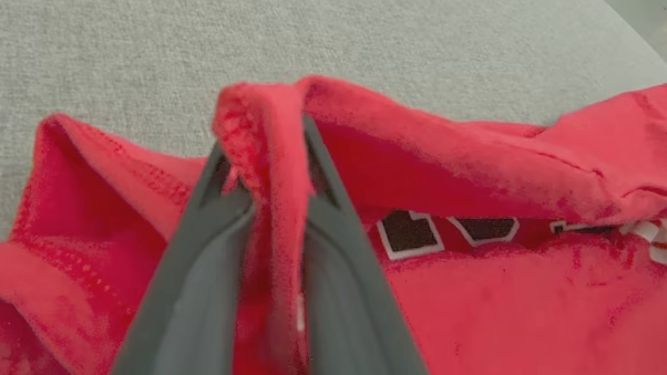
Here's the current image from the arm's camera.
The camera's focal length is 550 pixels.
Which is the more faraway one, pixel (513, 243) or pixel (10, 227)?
pixel (513, 243)
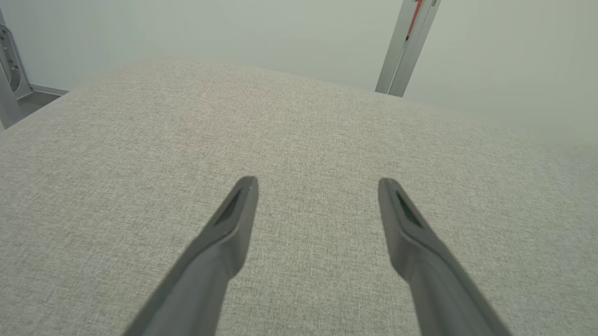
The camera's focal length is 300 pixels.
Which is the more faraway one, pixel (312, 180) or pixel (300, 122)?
pixel (300, 122)
